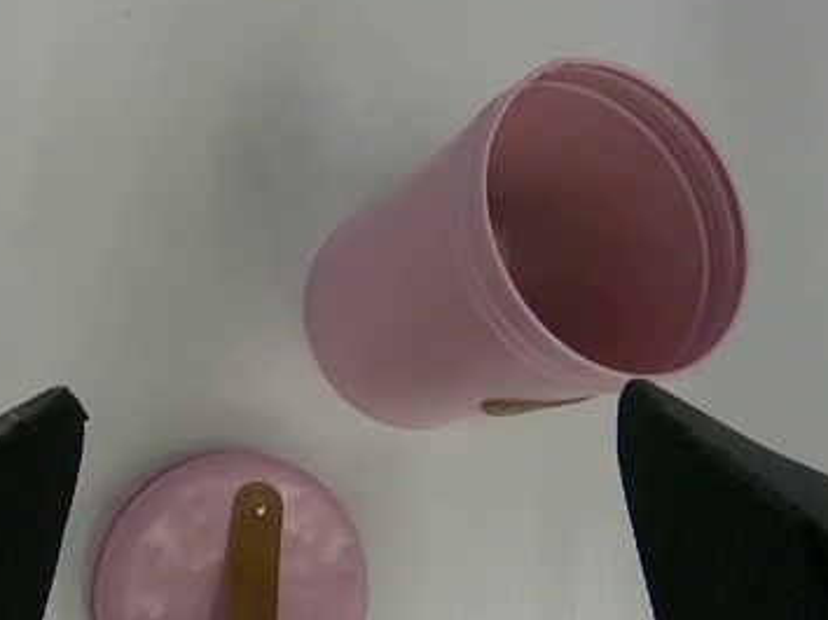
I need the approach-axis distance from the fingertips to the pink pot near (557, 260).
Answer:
179 mm.
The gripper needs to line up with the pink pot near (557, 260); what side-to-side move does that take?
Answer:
91 mm to the right.
